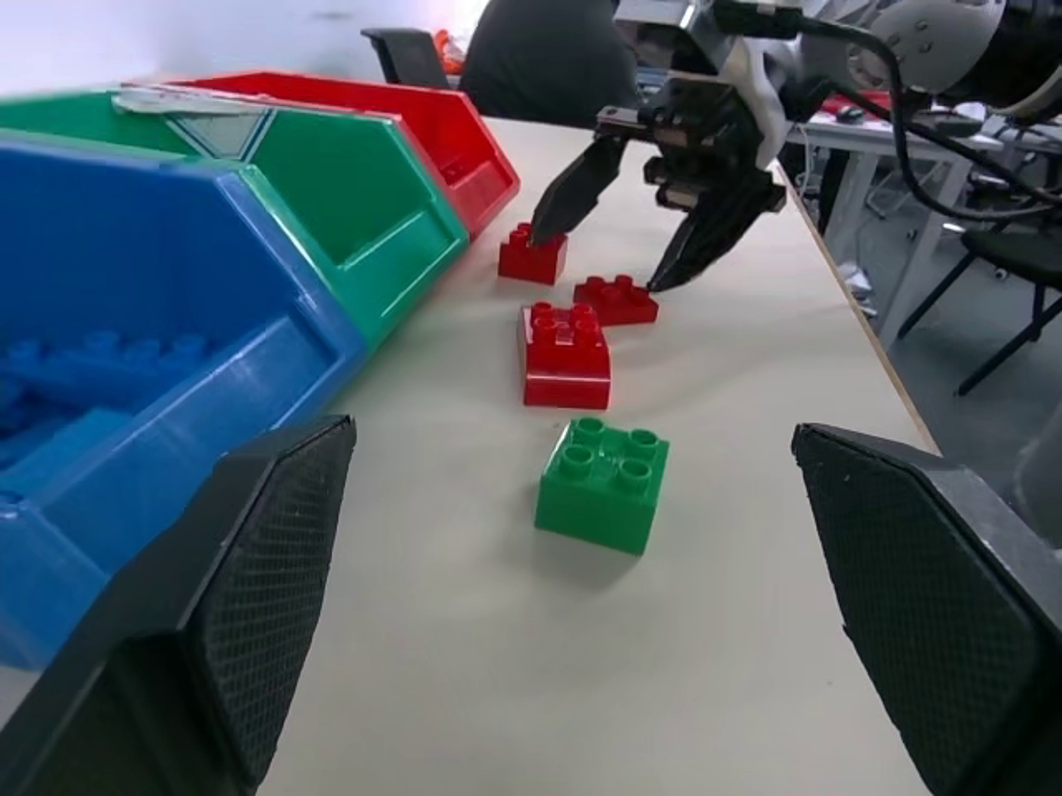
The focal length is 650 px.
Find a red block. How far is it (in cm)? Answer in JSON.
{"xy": [566, 360], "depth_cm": 25.0}
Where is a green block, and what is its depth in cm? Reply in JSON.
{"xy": [599, 488], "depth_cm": 17.9}
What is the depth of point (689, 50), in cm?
28.0
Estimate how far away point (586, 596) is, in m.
0.173
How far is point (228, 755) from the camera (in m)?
0.063
